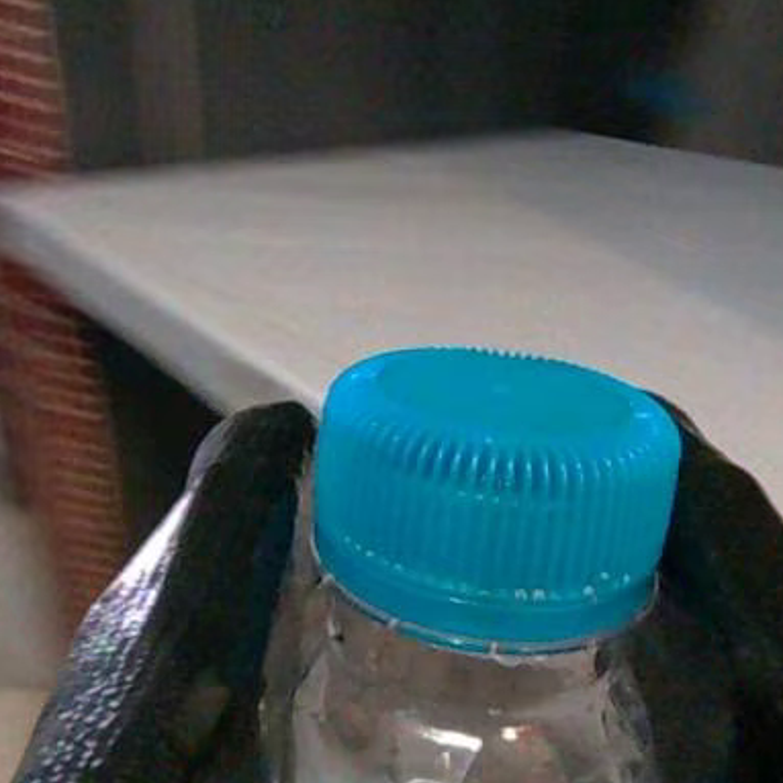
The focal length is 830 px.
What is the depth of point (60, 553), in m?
0.92
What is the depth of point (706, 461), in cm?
7.7
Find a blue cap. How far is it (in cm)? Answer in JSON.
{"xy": [497, 479], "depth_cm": 6.1}
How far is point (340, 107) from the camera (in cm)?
87.3
